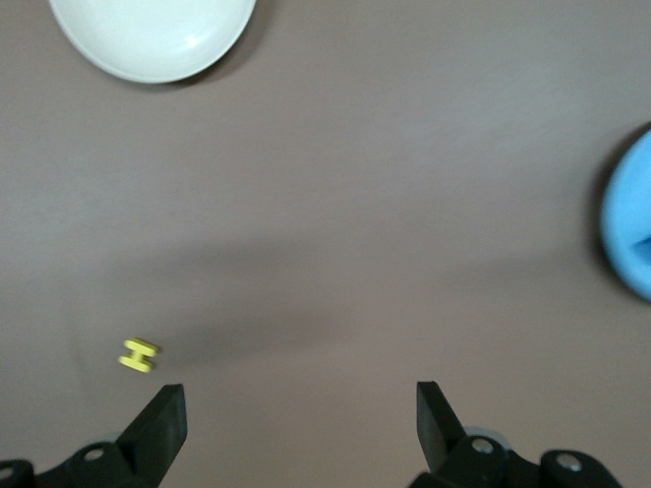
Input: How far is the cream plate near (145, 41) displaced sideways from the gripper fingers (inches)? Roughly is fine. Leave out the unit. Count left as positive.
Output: 7
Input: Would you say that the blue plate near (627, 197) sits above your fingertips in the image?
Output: yes
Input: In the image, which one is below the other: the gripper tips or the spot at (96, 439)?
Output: the spot at (96, 439)
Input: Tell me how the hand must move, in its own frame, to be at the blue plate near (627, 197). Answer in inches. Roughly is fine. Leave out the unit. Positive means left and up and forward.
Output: -12, 3, 9
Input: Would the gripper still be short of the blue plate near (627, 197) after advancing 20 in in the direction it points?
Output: no
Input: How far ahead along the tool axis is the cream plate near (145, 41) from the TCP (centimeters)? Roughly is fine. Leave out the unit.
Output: 25
